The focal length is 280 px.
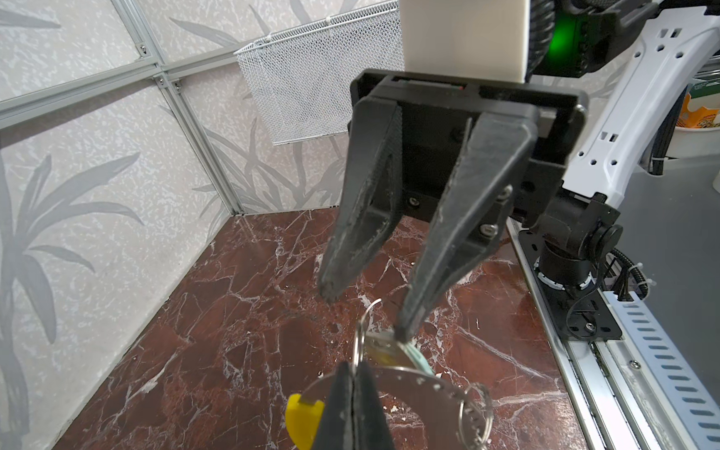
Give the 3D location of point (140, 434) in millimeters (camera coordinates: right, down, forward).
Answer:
(-315, 280, 402)

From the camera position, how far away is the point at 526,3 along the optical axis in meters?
0.100

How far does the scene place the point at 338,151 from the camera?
72.6 cm

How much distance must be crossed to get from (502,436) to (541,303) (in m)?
0.186

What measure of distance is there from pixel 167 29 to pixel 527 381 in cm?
89.8

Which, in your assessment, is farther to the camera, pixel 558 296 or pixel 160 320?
pixel 160 320

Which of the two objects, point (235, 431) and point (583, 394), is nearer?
point (583, 394)

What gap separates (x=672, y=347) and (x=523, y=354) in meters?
0.164

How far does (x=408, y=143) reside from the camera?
0.133 m

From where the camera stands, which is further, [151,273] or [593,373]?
[151,273]

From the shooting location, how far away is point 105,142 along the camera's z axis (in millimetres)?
541

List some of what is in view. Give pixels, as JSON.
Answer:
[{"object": "small split ring", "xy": [359, 337]}, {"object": "yellow segment", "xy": [300, 421]}, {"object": "keyring", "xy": [427, 384]}]

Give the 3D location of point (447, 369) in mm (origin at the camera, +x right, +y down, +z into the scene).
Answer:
(117, 181, 383)

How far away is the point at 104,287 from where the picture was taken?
525 mm

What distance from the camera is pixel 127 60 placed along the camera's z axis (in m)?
0.581

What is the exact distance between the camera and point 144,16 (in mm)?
592

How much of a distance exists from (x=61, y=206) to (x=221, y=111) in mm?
371

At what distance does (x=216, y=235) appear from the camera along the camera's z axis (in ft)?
2.462
